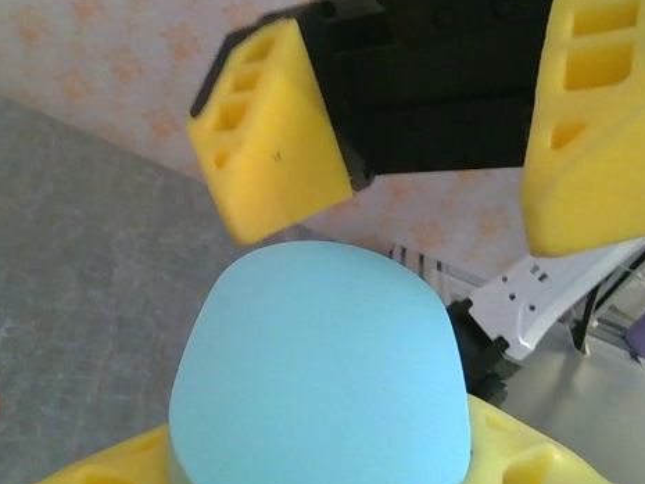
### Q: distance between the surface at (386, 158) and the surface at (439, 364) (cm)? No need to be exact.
12cm

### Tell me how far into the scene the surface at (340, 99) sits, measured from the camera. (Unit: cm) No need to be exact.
17cm

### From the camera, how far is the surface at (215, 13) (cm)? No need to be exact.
69cm

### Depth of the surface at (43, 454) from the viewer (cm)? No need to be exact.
40cm

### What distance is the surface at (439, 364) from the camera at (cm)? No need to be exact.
8cm

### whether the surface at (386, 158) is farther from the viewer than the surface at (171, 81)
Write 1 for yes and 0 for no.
0

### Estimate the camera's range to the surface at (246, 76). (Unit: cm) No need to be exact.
15cm

